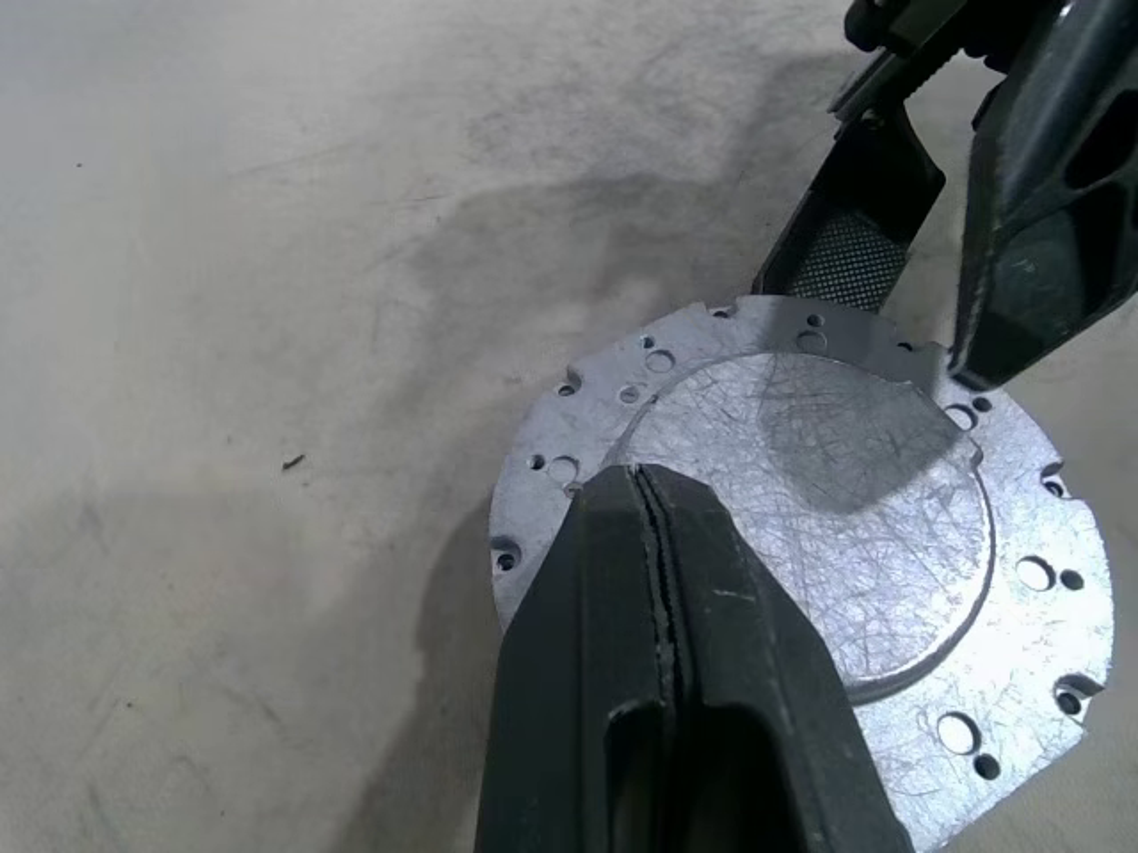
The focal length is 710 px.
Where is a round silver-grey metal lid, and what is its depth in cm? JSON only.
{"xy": [902, 502], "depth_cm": 10.7}
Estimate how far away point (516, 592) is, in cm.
10.4
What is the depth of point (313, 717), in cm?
12.4
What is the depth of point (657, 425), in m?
0.117
